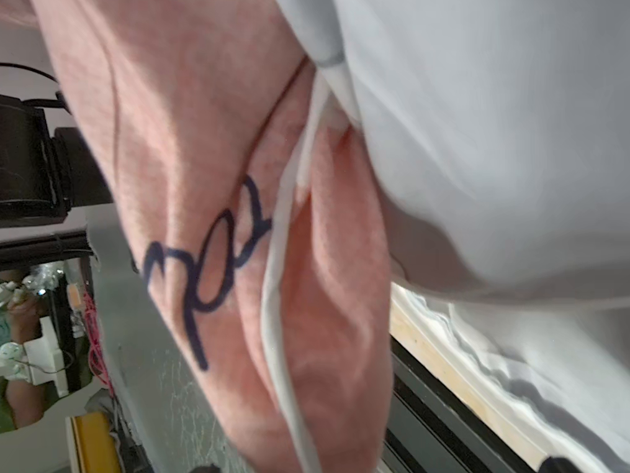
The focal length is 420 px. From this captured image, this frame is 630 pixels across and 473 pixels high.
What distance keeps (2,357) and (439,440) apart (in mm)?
1292

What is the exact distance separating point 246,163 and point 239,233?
13mm

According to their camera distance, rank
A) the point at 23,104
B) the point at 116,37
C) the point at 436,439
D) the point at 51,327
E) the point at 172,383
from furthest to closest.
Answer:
1. the point at 51,327
2. the point at 172,383
3. the point at 23,104
4. the point at 436,439
5. the point at 116,37

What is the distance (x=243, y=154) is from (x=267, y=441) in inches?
2.13

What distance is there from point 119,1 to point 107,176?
0.03 metres

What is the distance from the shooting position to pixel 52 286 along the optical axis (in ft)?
3.46

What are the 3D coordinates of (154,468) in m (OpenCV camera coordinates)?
(-0.233, 0.327, 0.663)

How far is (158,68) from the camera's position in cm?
8.2

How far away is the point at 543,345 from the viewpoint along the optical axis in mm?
129

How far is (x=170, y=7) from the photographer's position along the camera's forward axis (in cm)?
8.1

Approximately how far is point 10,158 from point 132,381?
43.5 cm

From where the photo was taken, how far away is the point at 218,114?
86 millimetres

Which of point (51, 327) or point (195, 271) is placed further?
point (51, 327)

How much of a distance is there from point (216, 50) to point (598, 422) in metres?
0.14

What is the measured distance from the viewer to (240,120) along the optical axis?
3.42 inches

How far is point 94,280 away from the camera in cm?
78.8

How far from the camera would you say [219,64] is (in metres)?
0.08

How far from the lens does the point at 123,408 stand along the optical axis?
798mm

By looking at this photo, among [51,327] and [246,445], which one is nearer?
[246,445]

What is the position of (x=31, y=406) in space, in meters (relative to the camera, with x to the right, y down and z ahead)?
(-0.743, 0.429, 1.250)

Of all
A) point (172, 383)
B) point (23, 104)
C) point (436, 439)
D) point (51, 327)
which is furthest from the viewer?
point (51, 327)

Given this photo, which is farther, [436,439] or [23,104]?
[23,104]

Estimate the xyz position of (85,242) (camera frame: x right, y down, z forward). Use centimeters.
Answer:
(-35.4, 1.1, 73.6)
